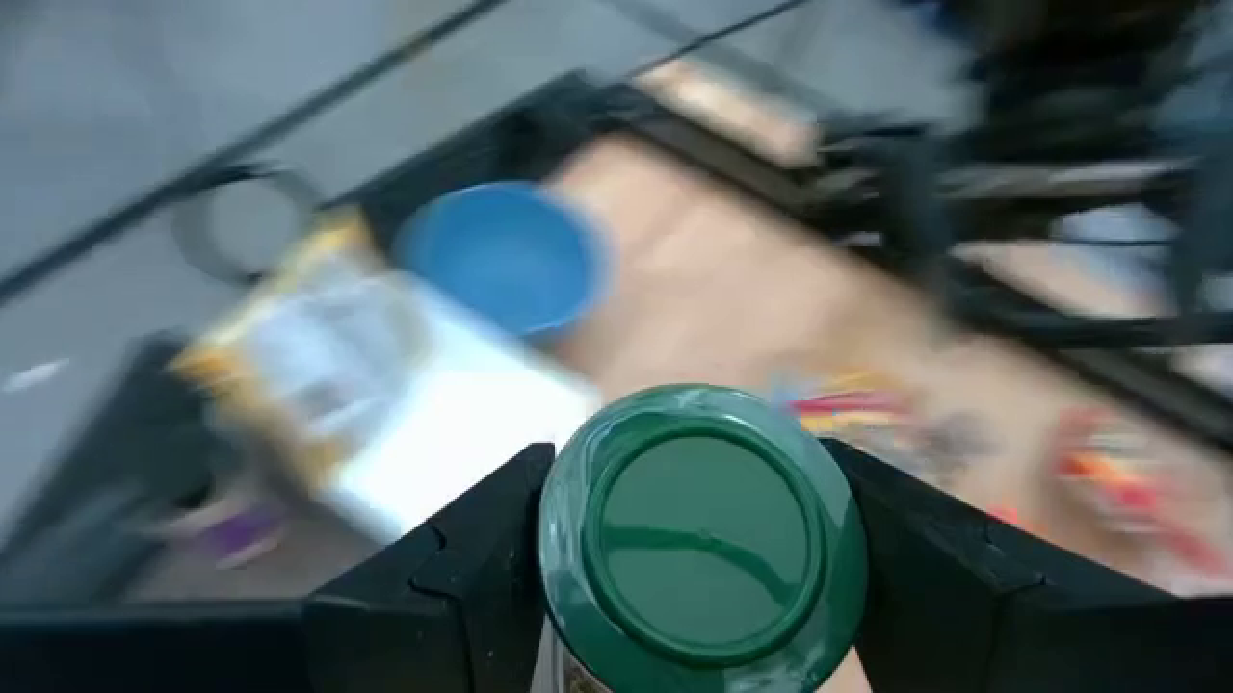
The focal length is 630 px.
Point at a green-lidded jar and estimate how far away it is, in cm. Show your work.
Pixel: (698, 528)
Endpoints: (540, 539), (864, 539)
Size in the image = 864 - 540 = 324 px
Physical size: about 4.3 cm
Distance = focal length * physical size / size in the image = 630 * 4.3 / 324 = 8.4 cm
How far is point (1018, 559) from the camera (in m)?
0.063
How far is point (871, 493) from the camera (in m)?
0.082
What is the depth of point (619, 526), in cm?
8.0
